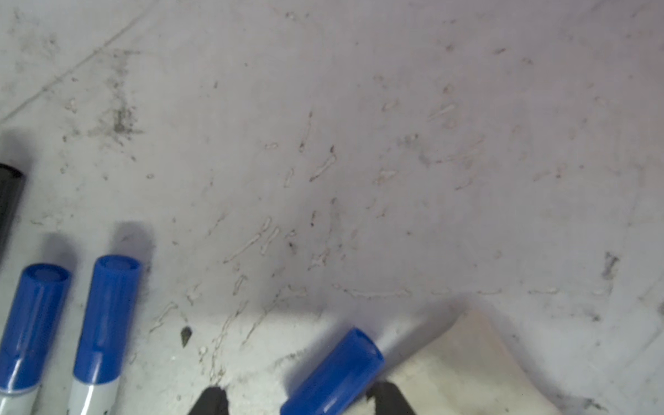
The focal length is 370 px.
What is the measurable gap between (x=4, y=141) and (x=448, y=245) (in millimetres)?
142

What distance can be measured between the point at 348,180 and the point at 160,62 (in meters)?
0.07

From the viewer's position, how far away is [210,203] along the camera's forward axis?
4.45 inches

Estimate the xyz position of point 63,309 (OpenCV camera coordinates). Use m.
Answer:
(-0.087, 0.031, 0.114)

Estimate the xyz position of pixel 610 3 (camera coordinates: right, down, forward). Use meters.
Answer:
(0.078, -0.054, 0.110)

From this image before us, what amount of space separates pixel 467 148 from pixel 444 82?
0.065ft

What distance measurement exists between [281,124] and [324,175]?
20mm

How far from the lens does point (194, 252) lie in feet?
0.38

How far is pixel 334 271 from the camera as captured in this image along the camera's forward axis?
118mm

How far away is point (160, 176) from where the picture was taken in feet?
0.36

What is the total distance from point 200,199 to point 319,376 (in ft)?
0.20

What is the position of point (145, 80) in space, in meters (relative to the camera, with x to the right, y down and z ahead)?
(-0.057, -0.036, 0.106)

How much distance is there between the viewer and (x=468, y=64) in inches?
4.36

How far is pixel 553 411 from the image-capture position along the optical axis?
127 mm

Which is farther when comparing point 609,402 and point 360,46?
point 609,402

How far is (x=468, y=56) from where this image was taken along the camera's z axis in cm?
11.0

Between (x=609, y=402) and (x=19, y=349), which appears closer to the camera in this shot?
(x=19, y=349)

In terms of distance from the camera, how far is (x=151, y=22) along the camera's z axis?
0.10 meters

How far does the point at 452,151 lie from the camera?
0.12 m

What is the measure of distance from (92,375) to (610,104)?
0.17m
